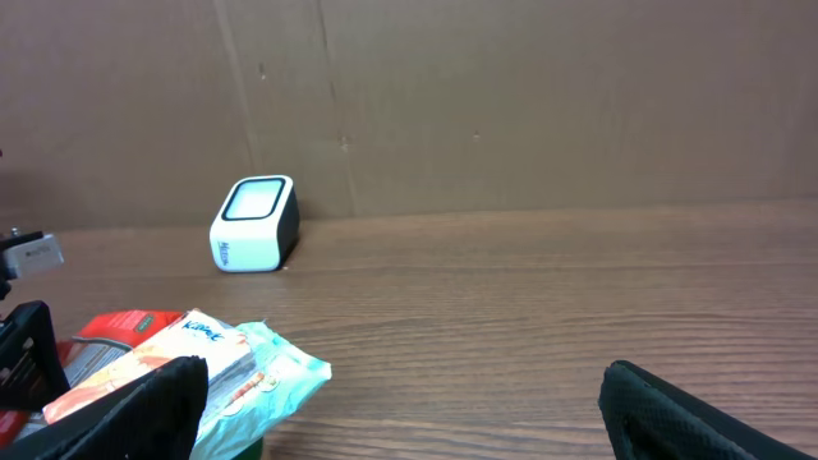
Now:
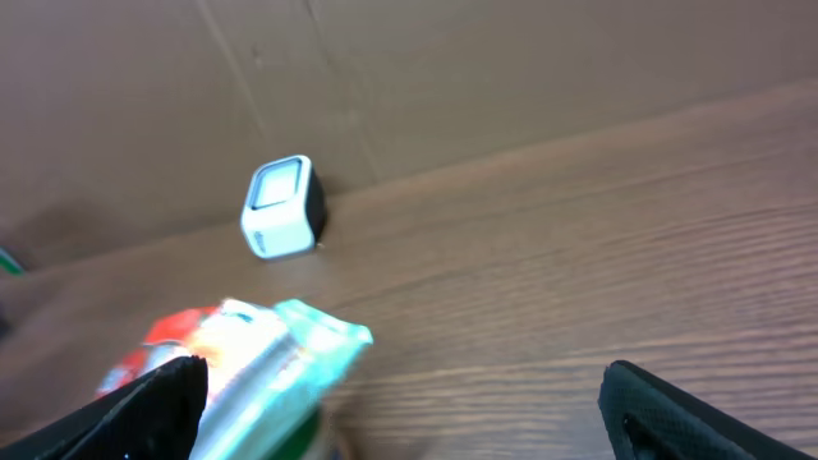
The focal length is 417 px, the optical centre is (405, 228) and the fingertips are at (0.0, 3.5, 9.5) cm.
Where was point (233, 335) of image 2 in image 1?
[191, 348]
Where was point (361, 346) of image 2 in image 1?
[320, 383]
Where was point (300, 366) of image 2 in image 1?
[257, 393]
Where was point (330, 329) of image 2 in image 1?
[293, 359]
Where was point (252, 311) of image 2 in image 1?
[216, 327]
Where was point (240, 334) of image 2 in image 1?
[201, 349]
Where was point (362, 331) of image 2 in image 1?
[324, 367]
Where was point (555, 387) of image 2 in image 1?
[502, 456]
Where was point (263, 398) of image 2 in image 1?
[213, 422]
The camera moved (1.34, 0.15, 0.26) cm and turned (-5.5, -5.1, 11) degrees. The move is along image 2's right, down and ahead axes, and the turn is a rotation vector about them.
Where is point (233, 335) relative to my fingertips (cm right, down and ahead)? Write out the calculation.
In image 1: (191, 348)
Lens distortion: small
Without the rotation = (191, 348) rotated by (5.5, 5.1, -11) degrees = (262, 335)
Shift in x = 262 − 233 = 29 px
Pixels from centre = 262 − 405 = -143 px
Depth = (focal length × move right − pixels from centre × move ahead) / shift = (417 × 1.34 − (-143) × 0.26) / 29 = (558.78 − (-37.18)) / 29 = 595.96 / 29 = 20.6 cm
Right of the camera = (x − centre x) × depth / focal length = (233 − 405) × 20.6 / 417 = -8.5 cm
Down from the camera = (y − centre y) × depth / focal length = (335 − 228) × 20.6 / 417 = 5.3 cm
From the fingertips = (right, down, depth) − fingertips = (-8.5, 5.3, 20.6) − (0.0, 3.5, 9.5) = (-8.5, 1.8, 11.1) cm
Is that point where the fingertips would close? no
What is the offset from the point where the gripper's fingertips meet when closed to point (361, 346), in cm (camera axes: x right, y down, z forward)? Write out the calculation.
In image 1: (320, 383)
Lens distortion: small
Without the rotation = (320, 383) rotated by (5.5, 5.1, -11) degrees = (386, 347)
Shift in x = 386 − 361 = 25 px
Pixels from centre = 386 − 405 = -19 px
Depth = (focal length × move right − pixels from centre × move ahead) / shift = (417 × 1.34 − (-19) × 0.26) / 25 = (558.78 − (-4.94)) / 25 = 563.72 / 25 = 22.5 cm
Right of the camera = (x − centre x) × depth / focal length = (361 − 405) × 22.5 / 417 = -2.4 cm
Down from the camera = (y − centre y) × depth / focal length = (346 − 228) × 22.5 / 417 = 6.4 cm
From the fingertips = (right, down, depth) − fingertips = (-2.4, 6.4, 22.5) − (0.0, 3.5, 9.5) = (-2.4, 2.9, 13.0) cm
Is that point where the fingertips would close? no
